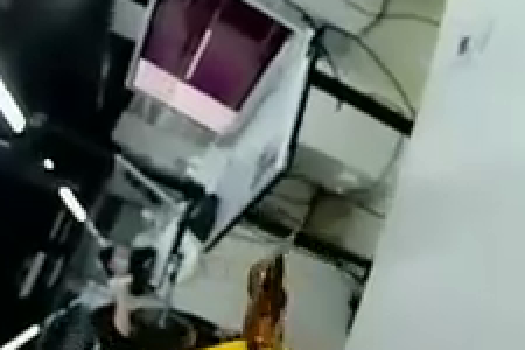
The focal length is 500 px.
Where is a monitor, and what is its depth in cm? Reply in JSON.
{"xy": [211, 43], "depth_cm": 77.2}
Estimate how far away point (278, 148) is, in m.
0.619
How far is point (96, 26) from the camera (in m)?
0.715
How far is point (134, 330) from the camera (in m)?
2.172
